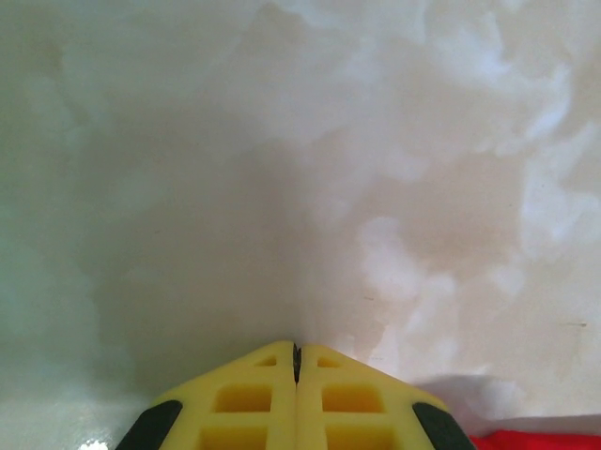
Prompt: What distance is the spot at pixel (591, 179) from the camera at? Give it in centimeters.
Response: 10.7

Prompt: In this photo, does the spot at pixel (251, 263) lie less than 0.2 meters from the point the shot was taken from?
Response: yes

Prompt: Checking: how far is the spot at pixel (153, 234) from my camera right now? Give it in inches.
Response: 3.2

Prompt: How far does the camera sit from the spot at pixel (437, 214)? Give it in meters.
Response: 0.097

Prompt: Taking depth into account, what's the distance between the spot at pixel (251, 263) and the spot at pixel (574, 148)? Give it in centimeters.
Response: 9.6

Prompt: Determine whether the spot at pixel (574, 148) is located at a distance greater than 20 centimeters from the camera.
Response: no

